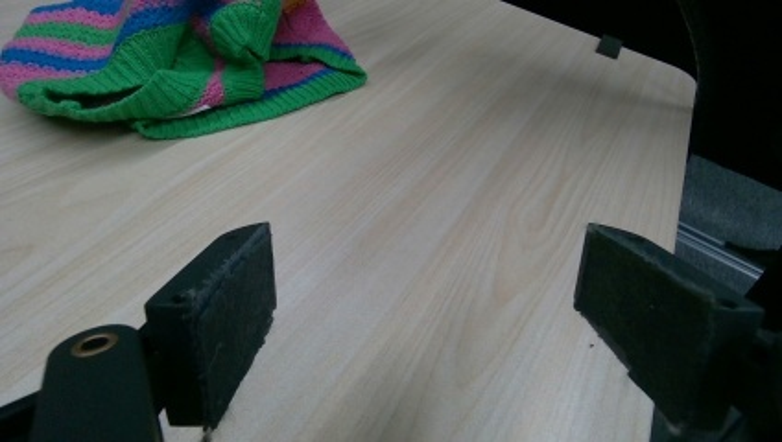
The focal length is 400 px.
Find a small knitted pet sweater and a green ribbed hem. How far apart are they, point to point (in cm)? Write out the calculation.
Small knitted pet sweater: pixel (189, 69), depth ≈ 23.1 cm
Green ribbed hem: pixel (220, 118), depth ≈ 22.4 cm
Gap in the image plane ≈ 3.8 cm
Depth gap = 23.1 - 22.4 = 0.7 cm
Total distance = √(gap in the image plane² + depth gap²) = √(3.8² + 0.7²) = 3.9 cm
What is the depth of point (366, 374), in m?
0.148
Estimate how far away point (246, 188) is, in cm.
19.8
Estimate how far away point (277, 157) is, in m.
0.216
